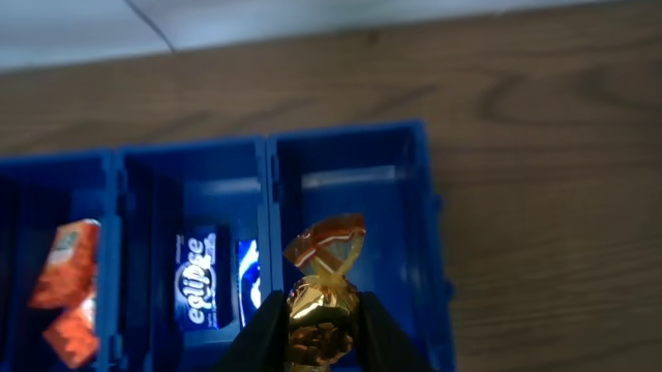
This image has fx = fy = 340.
farther object (the orange candies @ (63, 284) | the gold-wrapped candy @ (323, 304))	the orange candies
the orange candies @ (63, 284) / the gold-wrapped candy @ (323, 304) distance	26.3 cm
pixel (352, 172) depth (from camera)	28.8 cm
camera-to-pixel (232, 79) distance	31.6 cm
lens-to-pixel (184, 261) distance	25.6 cm
depth to pixel (360, 106)	30.5 cm
pixel (408, 264) z-depth	26.4 cm
